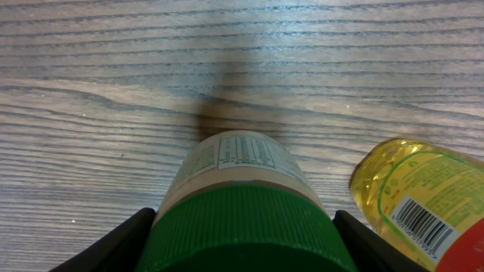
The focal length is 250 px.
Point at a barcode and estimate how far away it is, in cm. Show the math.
Location: (426, 229)
Endpoints: (396, 207), (447, 248)
Size in pixels = sqrt((447 - 396)^2 + (248 - 207)^2) = 65 px
Physical size ≈ 2.9 cm
Depth = focal length * physical size / size in pixels = 250 * 2.9 / 65 = 11.2 cm
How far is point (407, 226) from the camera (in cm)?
11.9
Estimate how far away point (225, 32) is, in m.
0.143
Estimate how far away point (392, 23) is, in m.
0.144
